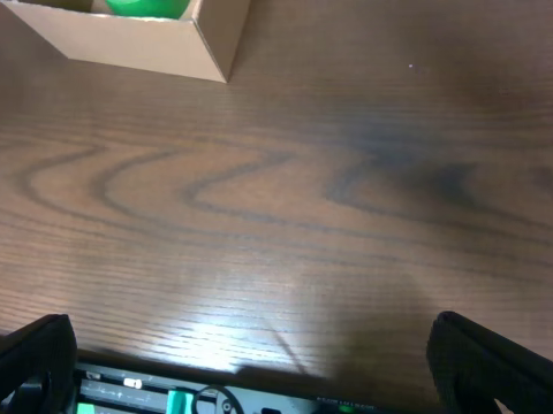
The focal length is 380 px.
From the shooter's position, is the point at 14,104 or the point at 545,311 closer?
the point at 545,311

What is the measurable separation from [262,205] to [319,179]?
0.186 feet

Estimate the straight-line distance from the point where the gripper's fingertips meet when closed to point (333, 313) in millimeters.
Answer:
237

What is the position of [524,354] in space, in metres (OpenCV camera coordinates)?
(0.045, 0.027, 0.071)

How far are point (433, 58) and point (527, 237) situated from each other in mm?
173

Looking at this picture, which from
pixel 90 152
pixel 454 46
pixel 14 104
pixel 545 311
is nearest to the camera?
pixel 545 311

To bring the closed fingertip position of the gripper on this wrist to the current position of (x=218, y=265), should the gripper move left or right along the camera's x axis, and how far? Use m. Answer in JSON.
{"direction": "left", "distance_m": 0.046}

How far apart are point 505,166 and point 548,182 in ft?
0.111

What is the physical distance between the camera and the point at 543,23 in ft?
1.109

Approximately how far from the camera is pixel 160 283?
13.46 inches

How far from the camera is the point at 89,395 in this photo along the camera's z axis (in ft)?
1.028

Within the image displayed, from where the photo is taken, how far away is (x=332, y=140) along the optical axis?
0.345 meters

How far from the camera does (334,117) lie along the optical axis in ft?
1.142

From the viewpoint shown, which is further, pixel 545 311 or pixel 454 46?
pixel 454 46

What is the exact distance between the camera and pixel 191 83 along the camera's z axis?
0.375 metres

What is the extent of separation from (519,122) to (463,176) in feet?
0.213

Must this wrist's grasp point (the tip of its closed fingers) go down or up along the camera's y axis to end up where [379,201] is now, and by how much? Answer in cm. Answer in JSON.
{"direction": "up", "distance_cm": 3.9}

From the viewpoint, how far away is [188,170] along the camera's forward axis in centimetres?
35.8

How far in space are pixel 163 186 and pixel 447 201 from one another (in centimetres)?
25.6

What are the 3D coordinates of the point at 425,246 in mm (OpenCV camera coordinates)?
(122, 33, 319)

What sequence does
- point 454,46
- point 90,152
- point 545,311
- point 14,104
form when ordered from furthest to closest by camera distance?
point 14,104 → point 90,152 → point 454,46 → point 545,311

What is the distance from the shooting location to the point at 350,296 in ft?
1.047

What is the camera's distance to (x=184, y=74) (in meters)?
0.370

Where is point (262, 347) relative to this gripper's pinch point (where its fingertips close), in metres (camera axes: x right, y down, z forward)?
(-0.006, 0.087, 0.226)

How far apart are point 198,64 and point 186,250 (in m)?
0.171

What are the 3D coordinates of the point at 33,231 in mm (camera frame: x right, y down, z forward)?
(-252, 26, 369)

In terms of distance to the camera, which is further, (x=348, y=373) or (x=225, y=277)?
(x=225, y=277)
